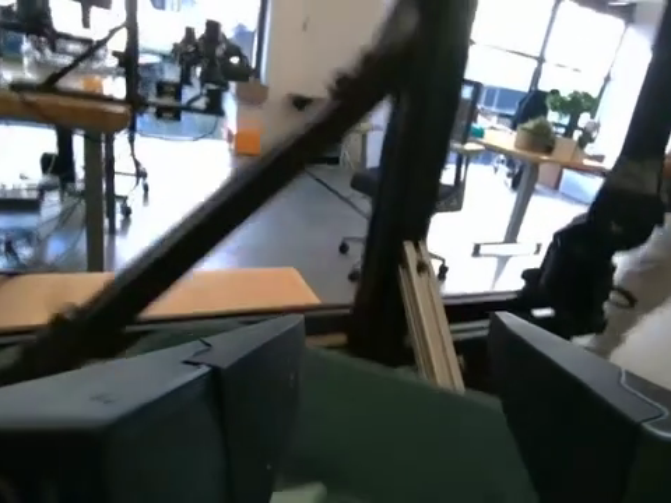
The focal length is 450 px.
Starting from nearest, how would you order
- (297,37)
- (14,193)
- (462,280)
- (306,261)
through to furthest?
(14,193), (306,261), (462,280), (297,37)

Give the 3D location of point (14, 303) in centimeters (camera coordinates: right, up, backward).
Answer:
(-24.8, -4.1, -35.7)

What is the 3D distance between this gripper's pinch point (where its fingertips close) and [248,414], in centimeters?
4.8

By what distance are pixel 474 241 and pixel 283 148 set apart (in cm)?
330.6

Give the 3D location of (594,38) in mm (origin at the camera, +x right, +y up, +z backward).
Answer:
(2284, 1879, -3881)

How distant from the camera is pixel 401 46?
0.25 meters

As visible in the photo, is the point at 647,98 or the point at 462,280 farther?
the point at 462,280

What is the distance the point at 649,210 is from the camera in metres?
0.40

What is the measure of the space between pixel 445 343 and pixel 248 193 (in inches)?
5.79

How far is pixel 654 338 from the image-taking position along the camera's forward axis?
2.52 metres

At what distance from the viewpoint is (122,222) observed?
2.53 m

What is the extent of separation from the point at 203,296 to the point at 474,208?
3.91m

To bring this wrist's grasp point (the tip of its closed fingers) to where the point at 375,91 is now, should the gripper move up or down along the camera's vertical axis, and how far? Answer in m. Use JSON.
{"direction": "up", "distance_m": 0.112}

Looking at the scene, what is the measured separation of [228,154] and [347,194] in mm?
1196

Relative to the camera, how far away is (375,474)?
21.6 cm

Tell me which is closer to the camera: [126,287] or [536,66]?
[126,287]

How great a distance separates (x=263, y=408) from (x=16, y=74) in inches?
62.97

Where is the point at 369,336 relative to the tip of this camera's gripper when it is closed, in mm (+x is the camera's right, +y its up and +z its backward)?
(10, -41, -220)

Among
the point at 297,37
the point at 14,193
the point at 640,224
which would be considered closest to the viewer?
the point at 640,224

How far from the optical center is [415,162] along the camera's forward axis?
0.28m

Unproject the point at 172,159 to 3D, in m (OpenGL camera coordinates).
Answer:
(-1.333, 0.751, -3.769)

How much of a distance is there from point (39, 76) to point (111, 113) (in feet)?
0.84

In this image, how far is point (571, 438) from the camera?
2.76 inches

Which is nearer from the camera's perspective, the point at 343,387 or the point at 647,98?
the point at 343,387

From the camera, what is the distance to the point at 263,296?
16.80 inches

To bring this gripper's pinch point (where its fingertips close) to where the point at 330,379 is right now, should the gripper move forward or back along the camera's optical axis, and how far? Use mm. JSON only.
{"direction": "forward", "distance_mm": 110}

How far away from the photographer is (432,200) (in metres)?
0.30
